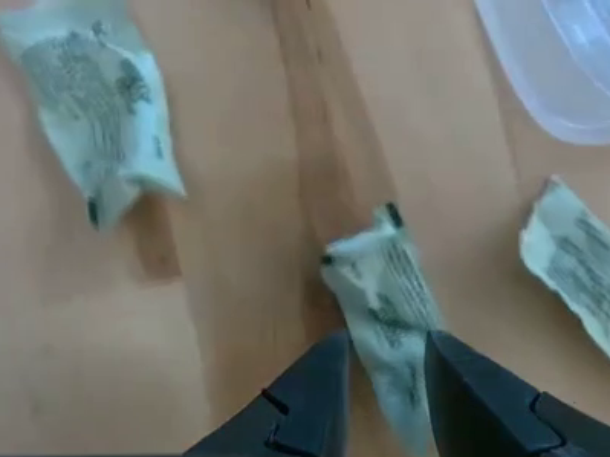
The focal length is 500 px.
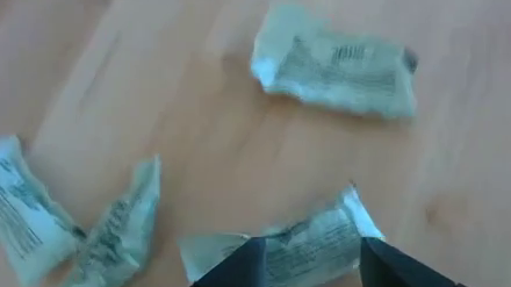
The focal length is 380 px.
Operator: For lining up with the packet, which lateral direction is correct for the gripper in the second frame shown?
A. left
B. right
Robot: A.
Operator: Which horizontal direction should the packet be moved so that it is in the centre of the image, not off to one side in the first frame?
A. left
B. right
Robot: B.
